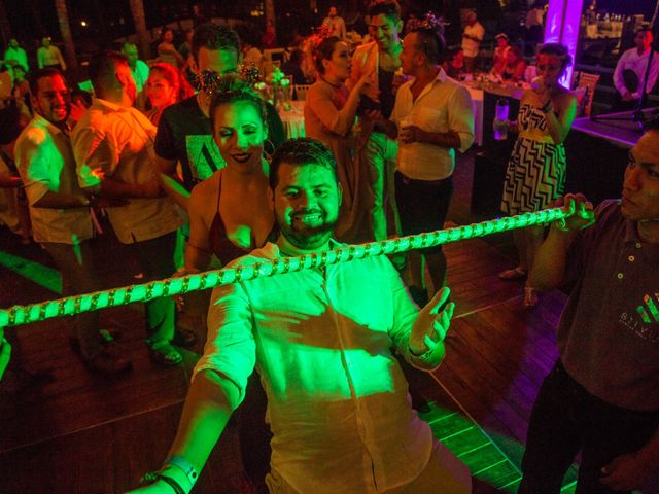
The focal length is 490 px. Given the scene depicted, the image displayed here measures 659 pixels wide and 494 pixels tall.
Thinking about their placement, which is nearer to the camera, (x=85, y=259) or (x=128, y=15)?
(x=85, y=259)

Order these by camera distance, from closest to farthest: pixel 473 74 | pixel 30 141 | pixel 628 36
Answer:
pixel 30 141 → pixel 473 74 → pixel 628 36

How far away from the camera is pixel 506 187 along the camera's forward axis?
395cm

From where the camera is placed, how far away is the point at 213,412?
3.89 feet

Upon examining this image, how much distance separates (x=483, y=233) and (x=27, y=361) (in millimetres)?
3275

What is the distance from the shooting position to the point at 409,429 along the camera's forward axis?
4.65ft

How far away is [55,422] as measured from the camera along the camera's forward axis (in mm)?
2857

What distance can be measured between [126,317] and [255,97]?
2.55 meters

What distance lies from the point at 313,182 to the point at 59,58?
581 inches

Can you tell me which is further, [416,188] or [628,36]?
[628,36]

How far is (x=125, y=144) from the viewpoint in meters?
2.82

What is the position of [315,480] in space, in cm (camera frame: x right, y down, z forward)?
(-4, 63, 132)

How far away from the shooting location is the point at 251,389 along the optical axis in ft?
6.31

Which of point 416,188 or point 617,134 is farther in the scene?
point 617,134

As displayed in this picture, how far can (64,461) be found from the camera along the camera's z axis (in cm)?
260

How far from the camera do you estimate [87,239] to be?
290 centimetres

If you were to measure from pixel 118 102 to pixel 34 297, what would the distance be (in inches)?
86.5

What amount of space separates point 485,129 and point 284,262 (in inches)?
252

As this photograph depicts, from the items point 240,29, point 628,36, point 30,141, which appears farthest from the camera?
point 240,29

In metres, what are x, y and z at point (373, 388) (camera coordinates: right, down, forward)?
(0.12, 0.40, 1.40)

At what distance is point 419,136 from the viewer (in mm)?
3229

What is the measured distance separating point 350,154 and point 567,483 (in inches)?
113

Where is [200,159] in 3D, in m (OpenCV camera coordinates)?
(-0.67, -0.46, 2.56)
